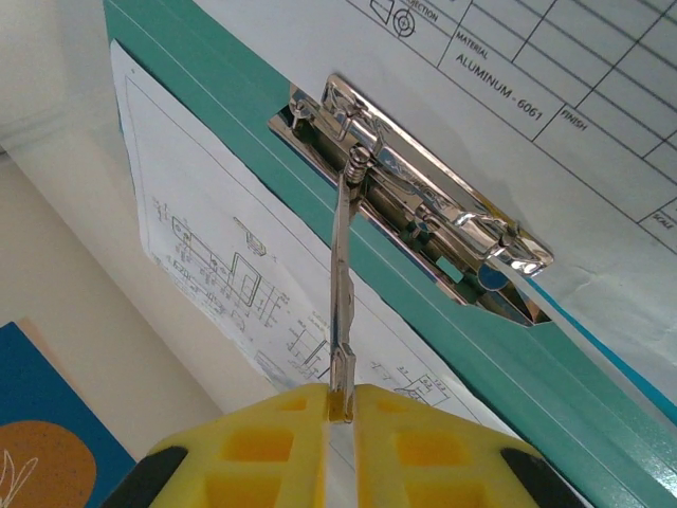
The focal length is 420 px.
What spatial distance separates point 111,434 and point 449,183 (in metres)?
0.67

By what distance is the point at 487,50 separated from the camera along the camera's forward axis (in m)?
0.08

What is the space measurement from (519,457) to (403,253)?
0.08 m

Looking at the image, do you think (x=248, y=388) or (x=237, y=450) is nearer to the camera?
(x=237, y=450)

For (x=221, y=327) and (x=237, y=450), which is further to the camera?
(x=221, y=327)

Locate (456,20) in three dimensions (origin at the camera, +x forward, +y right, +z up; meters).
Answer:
(0.083, 0.024, 0.047)

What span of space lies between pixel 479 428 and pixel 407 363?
105 mm

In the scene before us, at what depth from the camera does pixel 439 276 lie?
5.11 inches

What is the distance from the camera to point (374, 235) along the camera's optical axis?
5.47 inches

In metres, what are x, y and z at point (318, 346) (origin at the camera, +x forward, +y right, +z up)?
(0.228, -0.010, -0.051)

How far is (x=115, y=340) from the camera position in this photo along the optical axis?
0.63 meters

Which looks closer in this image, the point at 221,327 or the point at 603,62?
the point at 603,62

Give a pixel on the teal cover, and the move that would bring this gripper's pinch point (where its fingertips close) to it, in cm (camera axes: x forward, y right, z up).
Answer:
(550, 392), offset (3.2, 6.4, -0.9)

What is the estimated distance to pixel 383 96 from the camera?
0.10 metres

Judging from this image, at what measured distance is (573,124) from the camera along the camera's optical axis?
0.08 metres

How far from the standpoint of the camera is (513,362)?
0.13 metres

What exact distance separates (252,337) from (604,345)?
23.8cm

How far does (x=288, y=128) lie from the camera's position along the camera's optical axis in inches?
5.43
